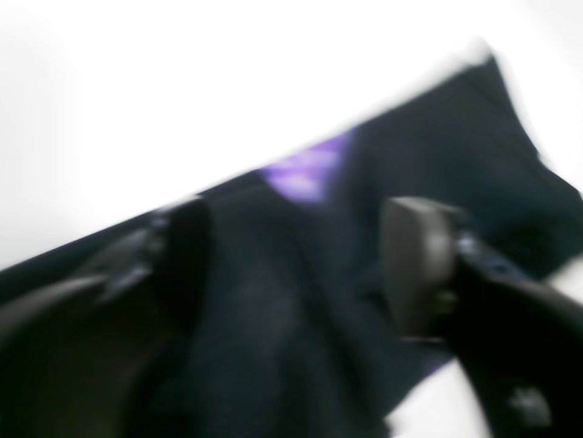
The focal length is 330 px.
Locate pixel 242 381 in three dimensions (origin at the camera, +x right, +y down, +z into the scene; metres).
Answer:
(-0.028, 0.093, 0.190)

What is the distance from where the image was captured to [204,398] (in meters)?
0.185

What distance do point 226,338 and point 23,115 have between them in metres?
0.171

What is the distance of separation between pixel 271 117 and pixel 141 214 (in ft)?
0.345

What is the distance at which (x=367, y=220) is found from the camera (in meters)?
0.220

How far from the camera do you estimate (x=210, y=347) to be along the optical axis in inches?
7.58

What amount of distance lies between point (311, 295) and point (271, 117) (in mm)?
122

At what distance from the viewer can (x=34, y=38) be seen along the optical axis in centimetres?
20.0

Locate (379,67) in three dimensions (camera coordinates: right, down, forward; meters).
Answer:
(0.071, -0.120, 0.262)

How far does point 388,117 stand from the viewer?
0.834 ft

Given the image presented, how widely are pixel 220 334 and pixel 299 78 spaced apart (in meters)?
0.182

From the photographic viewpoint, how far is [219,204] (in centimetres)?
20.8

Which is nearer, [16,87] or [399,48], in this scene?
[16,87]

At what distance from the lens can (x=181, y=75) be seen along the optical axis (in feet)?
0.716

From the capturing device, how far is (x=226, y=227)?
8.17 inches

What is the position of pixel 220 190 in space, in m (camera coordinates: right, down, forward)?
(-0.044, -0.018, 0.209)

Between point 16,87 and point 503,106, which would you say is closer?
point 16,87

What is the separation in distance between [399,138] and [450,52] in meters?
0.108

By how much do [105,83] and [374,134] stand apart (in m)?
0.182

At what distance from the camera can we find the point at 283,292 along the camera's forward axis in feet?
0.623
